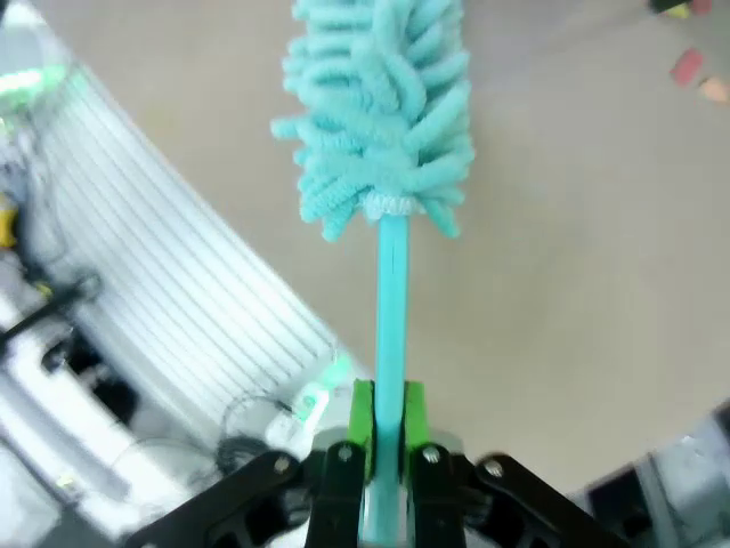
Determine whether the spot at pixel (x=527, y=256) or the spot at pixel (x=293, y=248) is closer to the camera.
Should be the spot at pixel (x=527, y=256).
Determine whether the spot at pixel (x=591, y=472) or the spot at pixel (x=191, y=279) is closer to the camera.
Should be the spot at pixel (x=591, y=472).
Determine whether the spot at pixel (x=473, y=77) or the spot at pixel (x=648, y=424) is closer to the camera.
Should be the spot at pixel (x=473, y=77).
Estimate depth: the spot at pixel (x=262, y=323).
Depth: 0.579 meters.
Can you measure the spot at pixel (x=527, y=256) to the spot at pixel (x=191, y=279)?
Just about 0.460 meters.
